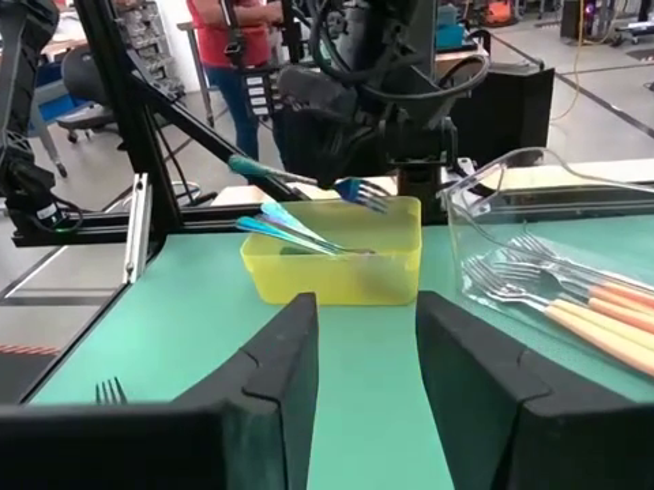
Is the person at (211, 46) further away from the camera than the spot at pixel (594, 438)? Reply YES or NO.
YES
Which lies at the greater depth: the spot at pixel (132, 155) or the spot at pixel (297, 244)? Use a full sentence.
Between the spot at pixel (132, 155) and the spot at pixel (297, 244), the one lying at greater depth is the spot at pixel (132, 155).
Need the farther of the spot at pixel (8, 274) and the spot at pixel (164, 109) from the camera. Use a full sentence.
For the spot at pixel (8, 274) versus the spot at pixel (164, 109), the deeper object is the spot at pixel (8, 274).
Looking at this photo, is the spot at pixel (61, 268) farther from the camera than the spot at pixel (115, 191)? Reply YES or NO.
NO
